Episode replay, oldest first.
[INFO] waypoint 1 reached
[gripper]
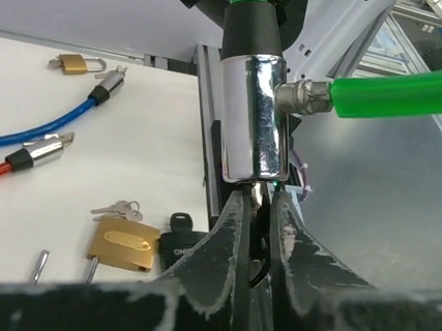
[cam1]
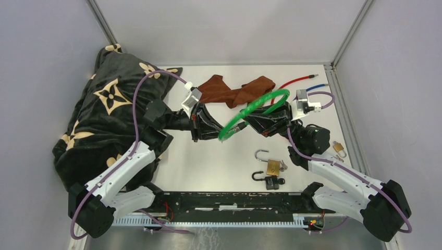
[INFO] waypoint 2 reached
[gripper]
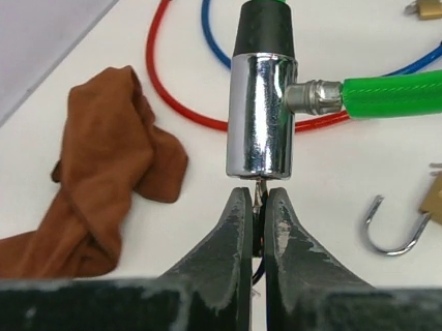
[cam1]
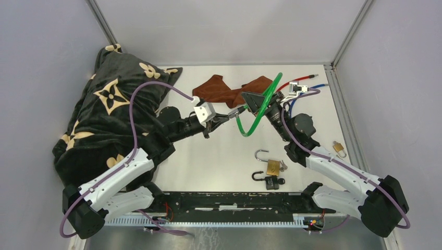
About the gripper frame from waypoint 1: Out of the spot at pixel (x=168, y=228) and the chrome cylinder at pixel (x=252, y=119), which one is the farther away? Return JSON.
{"value": "spot at pixel (x=168, y=228)"}

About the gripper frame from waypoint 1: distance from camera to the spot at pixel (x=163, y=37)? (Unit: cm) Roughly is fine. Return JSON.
{"value_cm": 80}

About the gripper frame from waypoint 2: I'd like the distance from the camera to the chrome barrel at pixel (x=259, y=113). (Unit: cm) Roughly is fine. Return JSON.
{"value_cm": 13}

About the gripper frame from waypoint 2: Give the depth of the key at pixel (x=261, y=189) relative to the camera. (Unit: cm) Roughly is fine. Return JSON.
{"value_cm": 14}

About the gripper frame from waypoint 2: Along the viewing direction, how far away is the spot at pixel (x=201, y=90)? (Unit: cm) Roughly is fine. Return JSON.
{"value_cm": 61}

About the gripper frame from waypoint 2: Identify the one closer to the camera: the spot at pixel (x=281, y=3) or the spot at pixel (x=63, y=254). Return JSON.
{"value": "spot at pixel (x=281, y=3)"}

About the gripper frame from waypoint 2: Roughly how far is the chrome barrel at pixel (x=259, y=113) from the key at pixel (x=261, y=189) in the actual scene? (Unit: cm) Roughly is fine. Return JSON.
{"value_cm": 2}

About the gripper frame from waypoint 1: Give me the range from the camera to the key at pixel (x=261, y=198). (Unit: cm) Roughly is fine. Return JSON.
{"value_cm": 13}

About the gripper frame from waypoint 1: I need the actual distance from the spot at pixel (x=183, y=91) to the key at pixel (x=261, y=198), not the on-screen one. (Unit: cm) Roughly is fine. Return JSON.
{"value_cm": 61}

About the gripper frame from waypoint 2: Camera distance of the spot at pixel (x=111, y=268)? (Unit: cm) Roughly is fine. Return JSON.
{"value_cm": 48}

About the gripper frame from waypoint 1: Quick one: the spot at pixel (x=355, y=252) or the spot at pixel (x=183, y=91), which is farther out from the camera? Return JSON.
{"value": "spot at pixel (x=183, y=91)"}

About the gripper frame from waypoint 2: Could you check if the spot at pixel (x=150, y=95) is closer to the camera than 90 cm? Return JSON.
{"value": true}

